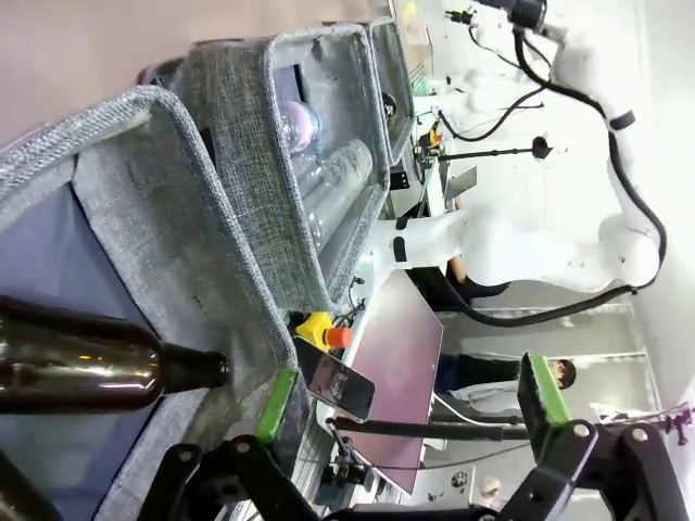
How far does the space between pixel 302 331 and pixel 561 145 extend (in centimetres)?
186.0

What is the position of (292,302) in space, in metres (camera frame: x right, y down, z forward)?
(-0.044, 0.029, 0.314)

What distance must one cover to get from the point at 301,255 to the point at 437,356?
103.6cm

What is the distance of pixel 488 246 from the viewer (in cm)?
72.8

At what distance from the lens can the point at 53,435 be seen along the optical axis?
0.165 m

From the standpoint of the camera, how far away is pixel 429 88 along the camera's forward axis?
186.5 cm

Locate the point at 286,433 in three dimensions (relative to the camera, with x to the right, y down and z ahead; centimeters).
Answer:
(-1.8, 5.0, 10.9)

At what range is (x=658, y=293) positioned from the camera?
2772 mm

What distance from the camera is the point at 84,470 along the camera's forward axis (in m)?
0.180

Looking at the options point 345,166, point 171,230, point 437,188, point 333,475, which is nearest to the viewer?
point 171,230

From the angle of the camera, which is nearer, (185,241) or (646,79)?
(185,241)

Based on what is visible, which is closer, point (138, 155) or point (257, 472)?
point (257, 472)

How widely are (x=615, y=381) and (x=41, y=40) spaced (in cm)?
397.3

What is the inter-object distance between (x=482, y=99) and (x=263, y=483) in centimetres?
190.9

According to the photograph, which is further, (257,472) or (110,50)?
(110,50)

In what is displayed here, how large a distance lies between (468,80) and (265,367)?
6.447ft

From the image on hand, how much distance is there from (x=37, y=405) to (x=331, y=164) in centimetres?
34.5

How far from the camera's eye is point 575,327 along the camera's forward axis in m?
3.357

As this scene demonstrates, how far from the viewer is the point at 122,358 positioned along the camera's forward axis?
0.575ft

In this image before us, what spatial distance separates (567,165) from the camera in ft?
9.584

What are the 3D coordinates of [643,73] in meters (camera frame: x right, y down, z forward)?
(2.410, -1.574, 2.270)

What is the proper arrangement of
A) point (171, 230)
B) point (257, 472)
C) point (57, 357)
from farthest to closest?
point (171, 230) > point (57, 357) > point (257, 472)

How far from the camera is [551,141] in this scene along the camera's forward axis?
1.889 meters
